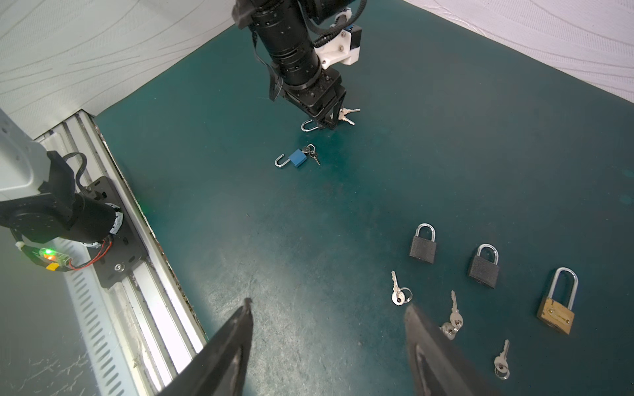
Operator: Dragging the brass padlock located at <555, 313> to the left in the image: away from the centre or toward the centre? Answer in JSON.
Robot: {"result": "toward the centre"}
Operator: Suppose the brass padlock located at <555, 313> gets bumped leftward in the photo. Does that move it toward the centre? Answer in JSON.
Robot: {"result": "yes"}
